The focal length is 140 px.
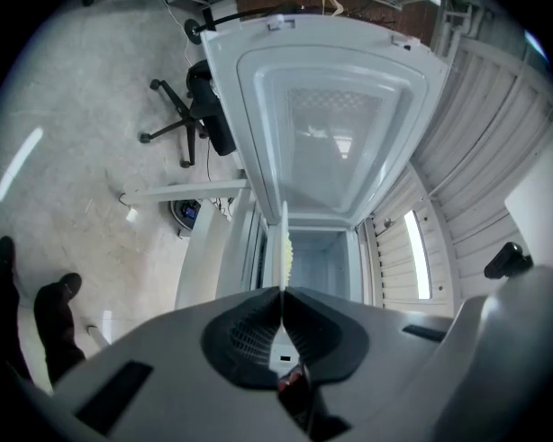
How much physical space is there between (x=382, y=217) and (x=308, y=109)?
3.158 metres

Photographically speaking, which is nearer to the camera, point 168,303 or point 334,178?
point 334,178

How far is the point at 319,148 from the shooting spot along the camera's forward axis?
14.8 cm

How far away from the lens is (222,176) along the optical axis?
53.39 inches

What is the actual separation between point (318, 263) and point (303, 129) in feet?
1.525

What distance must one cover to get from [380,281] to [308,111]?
328.0 centimetres

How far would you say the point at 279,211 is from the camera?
27.1cm

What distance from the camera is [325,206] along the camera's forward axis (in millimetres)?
243

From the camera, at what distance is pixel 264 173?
188mm

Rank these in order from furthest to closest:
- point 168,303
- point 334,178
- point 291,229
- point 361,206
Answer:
1. point 168,303
2. point 291,229
3. point 361,206
4. point 334,178

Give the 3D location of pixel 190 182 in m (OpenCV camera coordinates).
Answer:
(-0.662, -0.296, 0.922)

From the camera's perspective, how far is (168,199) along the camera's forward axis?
39.6 centimetres

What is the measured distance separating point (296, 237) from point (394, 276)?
8.877 feet

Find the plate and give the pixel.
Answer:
(285, 245)

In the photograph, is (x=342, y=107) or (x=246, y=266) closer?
(x=342, y=107)

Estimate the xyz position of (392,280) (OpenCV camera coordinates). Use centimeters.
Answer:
(210.8, 110.1, 189.5)

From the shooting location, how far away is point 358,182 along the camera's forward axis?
0.178 metres

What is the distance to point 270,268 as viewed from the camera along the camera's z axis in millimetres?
293
